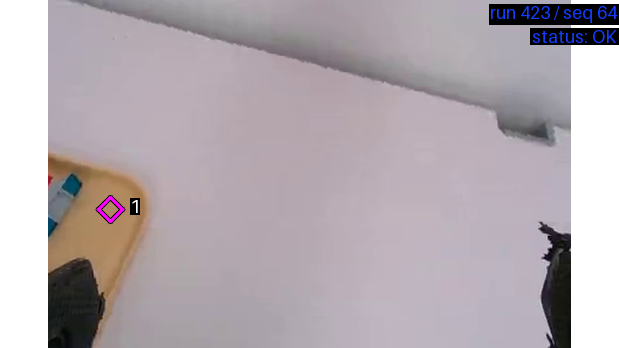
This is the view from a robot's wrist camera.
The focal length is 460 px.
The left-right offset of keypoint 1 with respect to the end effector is 154 millimeters to the left.
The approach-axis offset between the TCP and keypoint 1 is 199 millimeters.
